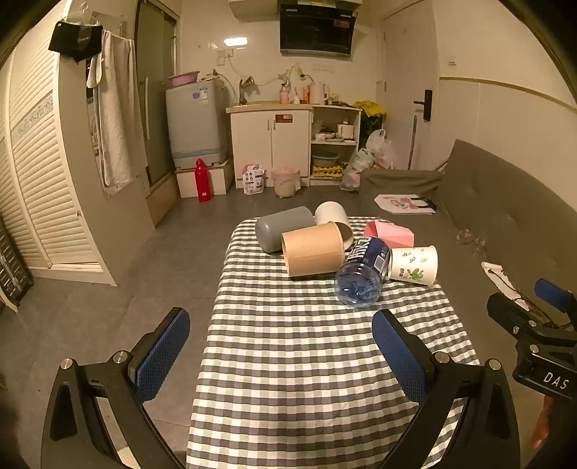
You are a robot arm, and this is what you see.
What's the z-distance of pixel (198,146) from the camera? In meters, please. Roughly 1.720 meters from the viewpoint.
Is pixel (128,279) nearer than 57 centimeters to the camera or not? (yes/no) no
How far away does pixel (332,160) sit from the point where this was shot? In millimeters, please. Close to 2029 millimeters.
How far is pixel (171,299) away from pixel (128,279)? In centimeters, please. They're about 37.3 centimeters apart.
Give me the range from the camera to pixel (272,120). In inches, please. Looks like 67.8 inches.
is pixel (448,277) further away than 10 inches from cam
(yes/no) yes
